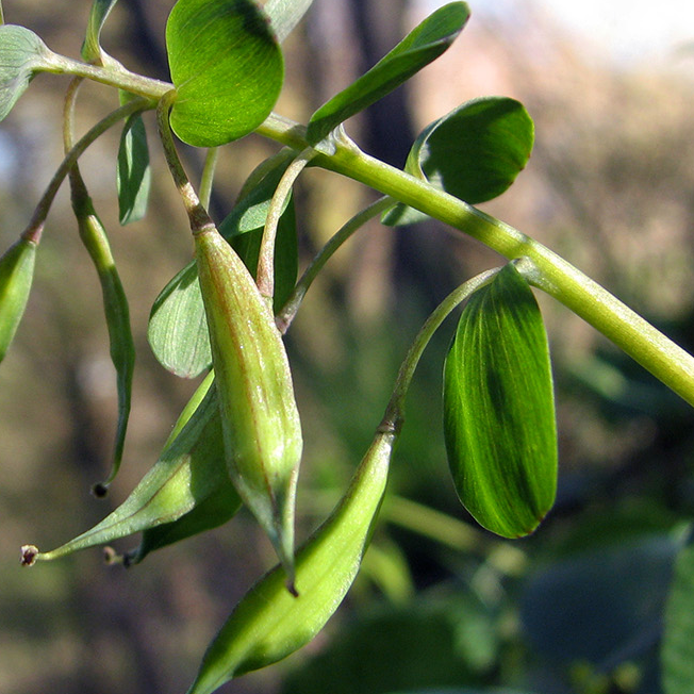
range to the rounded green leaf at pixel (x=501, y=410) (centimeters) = 8.1
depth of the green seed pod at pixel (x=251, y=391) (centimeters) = 7.1
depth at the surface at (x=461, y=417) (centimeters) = 8.3
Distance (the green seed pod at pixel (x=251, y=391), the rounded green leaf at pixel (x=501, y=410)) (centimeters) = 1.8
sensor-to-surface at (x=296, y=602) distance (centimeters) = 7.5
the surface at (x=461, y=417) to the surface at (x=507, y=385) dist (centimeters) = 0.5
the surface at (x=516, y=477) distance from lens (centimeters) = 8.0
